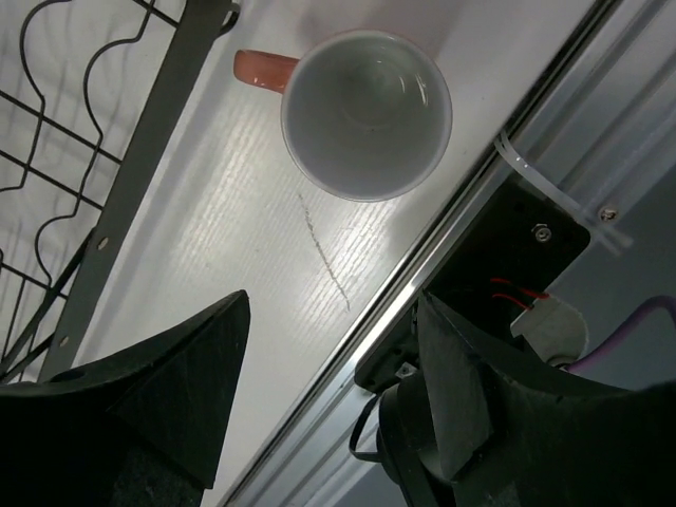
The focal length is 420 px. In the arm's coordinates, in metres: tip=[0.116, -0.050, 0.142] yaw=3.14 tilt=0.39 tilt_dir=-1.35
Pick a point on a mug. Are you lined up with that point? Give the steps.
Mug: at (367, 111)
Where the gripper would land: (359, 178)
Gap right in the image ≈ 0.004 m
Gap up in the image ≈ 0.043 m
Image right, in the arm's axes = (cos(yaw), sin(yaw)) = (cos(3.14), sin(3.14)) = (-1.000, 0.002)
Image up, in the arm's axes = (-sin(yaw), cos(yaw)) = (-0.002, -1.000)
Move = gap right * image right + gap up * image up = 0.004 * (-1.000, 0.002) + 0.043 * (-0.002, -1.000) = (-0.004, -0.043) m
Goal = tip + move = (0.116, -0.050) + (-0.004, -0.043) = (0.112, -0.093) m
Length of the move = sqrt((-0.004)^2 + (-0.043)^2) = 0.043 m
Lined up (within 0.02 m)? 0.043 >= 0.02, so no
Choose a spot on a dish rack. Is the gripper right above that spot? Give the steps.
Dish rack: at (53, 279)
Where the gripper would land: (359, 178)
Gap right in the image ≈ -0.232 m
Gap up in the image ≈ -0.078 m
Image right, in the arm's axes = (cos(yaw), sin(yaw)) = (cos(3.14), sin(3.14)) = (-1.000, 0.002)
Image up, in the arm's axes = (-sin(yaw), cos(yaw)) = (-0.002, -1.000)
Move = gap right * image right + gap up * image up = -0.232 * (-1.000, 0.002) + (-0.078) * (-0.002, -1.000) = (0.232, 0.078) m
Goal = tip + move = (0.116, -0.050) + (0.232, 0.078) = (0.348, 0.028) m
Length of the move = sqrt(0.232^2 + 0.078^2) = 0.245 m
Lined up (within 0.02 m)? 0.245 >= 0.02, so no
